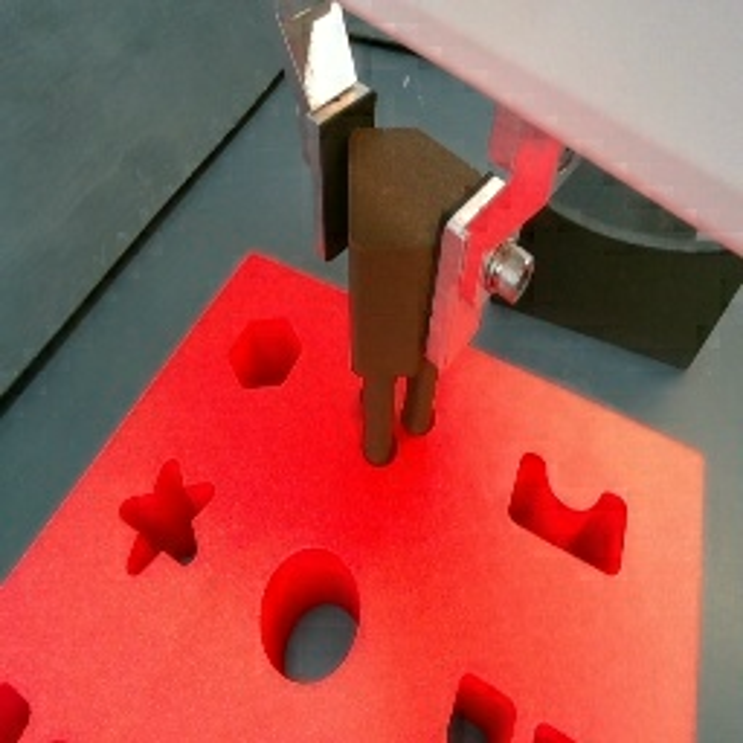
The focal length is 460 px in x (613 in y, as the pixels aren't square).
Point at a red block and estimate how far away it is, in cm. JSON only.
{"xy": [570, 619], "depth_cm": 15.5}
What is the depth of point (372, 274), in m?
0.12
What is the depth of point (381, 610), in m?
0.16
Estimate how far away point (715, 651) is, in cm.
19.4
